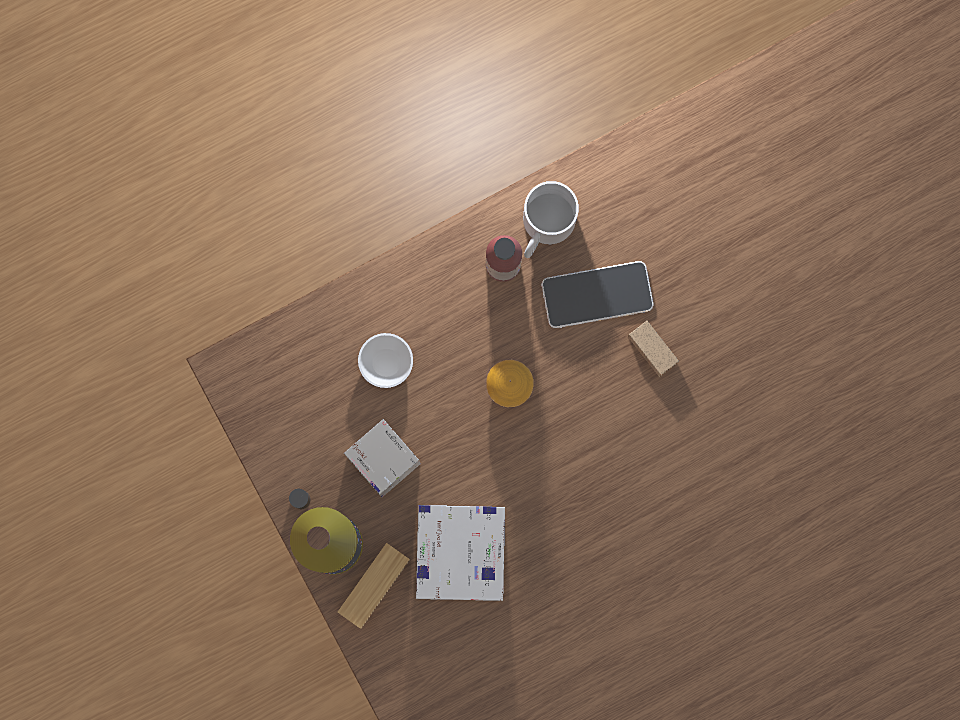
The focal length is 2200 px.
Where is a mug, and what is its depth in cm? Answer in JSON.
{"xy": [549, 214], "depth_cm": 327.5}
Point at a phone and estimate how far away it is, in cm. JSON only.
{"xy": [597, 294], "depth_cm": 325.8}
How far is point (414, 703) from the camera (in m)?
3.198
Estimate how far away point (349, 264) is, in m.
3.879
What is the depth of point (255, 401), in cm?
324.7
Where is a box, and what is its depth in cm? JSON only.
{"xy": [382, 458], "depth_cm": 315.4}
